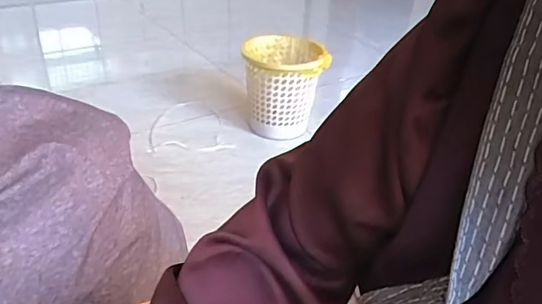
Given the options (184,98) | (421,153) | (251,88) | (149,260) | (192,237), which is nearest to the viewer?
(421,153)

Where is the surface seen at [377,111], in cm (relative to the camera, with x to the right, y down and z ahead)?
(6.0, -2.3, 28.0)

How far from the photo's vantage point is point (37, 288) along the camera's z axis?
26.38 inches

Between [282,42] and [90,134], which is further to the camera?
[282,42]

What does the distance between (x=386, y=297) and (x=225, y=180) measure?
3.887 feet

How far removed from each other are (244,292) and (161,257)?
0.594 meters

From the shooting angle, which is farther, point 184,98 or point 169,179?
point 184,98

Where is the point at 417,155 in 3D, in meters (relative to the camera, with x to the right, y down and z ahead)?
(0.074, 0.002, 0.250)

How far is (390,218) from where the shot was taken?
28.4cm

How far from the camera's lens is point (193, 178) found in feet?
4.949

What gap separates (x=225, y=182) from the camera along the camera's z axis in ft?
4.760

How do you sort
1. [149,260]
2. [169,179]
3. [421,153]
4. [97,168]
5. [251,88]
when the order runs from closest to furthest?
[421,153] < [97,168] < [149,260] < [169,179] < [251,88]

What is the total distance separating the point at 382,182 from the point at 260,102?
1425 mm

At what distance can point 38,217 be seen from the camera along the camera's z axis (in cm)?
68.6

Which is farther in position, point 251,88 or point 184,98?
point 184,98

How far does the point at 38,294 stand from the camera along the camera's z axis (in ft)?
2.183

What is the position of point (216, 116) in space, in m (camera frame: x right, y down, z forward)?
(-0.208, -0.134, 1.864)

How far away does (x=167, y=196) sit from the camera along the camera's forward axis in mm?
1427

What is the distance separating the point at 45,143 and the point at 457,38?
655 millimetres

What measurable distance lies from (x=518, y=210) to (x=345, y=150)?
0.110 metres

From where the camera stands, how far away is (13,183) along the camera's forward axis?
69.2cm

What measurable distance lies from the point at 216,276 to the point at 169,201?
1.098 meters

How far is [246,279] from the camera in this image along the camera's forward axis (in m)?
0.339
